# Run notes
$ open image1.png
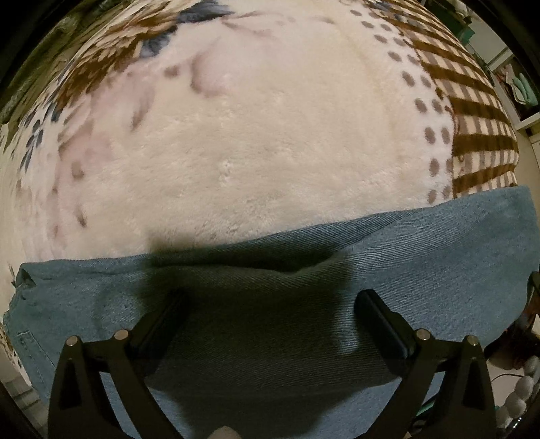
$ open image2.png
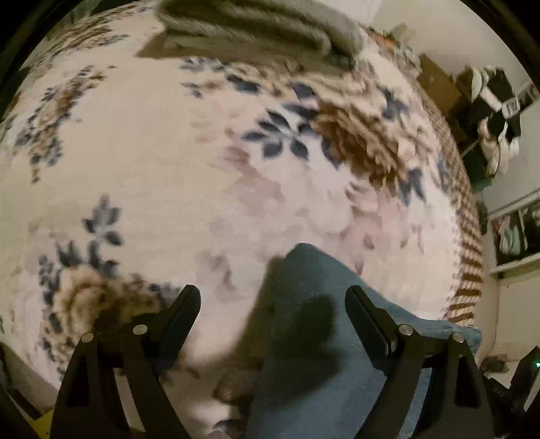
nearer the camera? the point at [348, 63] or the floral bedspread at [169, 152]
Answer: floral bedspread at [169, 152]
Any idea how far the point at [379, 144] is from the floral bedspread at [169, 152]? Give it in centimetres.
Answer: 25
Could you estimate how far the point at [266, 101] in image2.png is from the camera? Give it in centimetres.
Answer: 20
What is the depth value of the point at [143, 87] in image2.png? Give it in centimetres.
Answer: 16
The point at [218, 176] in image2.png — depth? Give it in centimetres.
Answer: 17
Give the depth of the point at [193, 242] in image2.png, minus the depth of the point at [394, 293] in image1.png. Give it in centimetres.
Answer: 5
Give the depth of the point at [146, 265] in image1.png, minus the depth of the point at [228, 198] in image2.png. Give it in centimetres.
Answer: -7
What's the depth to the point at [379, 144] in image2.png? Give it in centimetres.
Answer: 24
